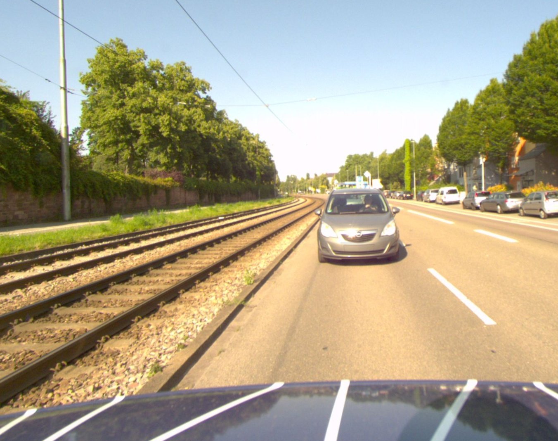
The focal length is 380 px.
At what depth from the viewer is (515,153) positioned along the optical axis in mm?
36146

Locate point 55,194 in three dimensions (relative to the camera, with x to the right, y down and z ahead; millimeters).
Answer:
(-10653, -1362, 20808)

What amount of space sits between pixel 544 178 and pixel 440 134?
741 inches

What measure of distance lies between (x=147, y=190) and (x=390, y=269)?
25895mm

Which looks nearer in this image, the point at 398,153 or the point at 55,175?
the point at 55,175

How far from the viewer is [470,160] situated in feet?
140

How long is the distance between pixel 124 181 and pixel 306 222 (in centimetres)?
1372

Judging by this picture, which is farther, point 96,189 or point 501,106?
point 501,106

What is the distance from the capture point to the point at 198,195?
138 feet

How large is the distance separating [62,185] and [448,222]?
19.0 metres

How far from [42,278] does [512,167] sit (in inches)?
1651

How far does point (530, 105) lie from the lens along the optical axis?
867 inches

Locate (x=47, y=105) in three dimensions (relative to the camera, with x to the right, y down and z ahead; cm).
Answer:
(-1962, -1023, 3640)

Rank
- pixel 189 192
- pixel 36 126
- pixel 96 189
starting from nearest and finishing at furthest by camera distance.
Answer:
1. pixel 36 126
2. pixel 96 189
3. pixel 189 192

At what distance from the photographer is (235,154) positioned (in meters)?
58.8

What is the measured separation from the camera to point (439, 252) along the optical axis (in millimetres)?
9084

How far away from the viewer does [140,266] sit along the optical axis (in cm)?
991

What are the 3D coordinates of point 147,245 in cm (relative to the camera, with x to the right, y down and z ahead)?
(-434, 80, 1411)

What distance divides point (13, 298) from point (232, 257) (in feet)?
15.4

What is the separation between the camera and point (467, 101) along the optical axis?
43.1 meters

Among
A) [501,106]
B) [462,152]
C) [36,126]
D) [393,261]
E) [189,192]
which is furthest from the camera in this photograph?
[462,152]

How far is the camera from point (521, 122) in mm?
22985

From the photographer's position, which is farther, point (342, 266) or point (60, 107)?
point (60, 107)
